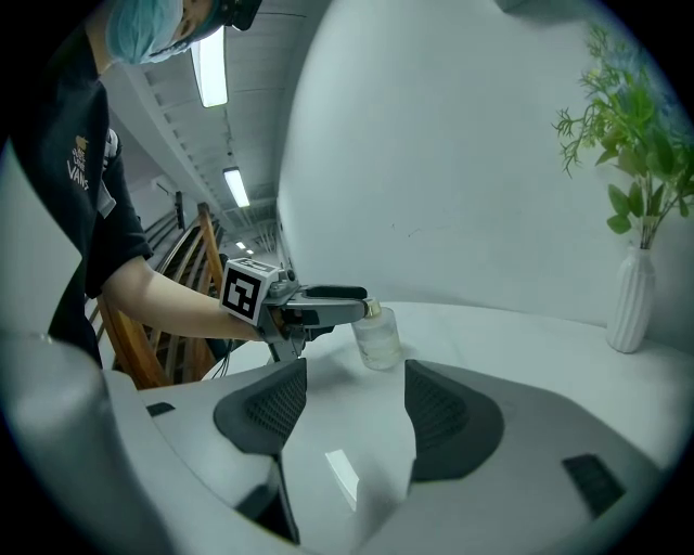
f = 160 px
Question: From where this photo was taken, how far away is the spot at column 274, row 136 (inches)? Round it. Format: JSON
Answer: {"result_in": 66}

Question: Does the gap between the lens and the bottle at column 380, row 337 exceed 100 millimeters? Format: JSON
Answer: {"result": true}

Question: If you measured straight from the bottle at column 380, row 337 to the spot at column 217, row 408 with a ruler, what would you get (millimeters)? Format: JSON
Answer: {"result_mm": 213}

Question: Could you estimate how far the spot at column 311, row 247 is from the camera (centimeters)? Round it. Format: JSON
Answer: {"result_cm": 148}

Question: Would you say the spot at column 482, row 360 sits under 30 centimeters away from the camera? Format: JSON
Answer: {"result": true}

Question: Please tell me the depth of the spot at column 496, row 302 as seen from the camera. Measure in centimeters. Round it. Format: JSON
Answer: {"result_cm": 27}

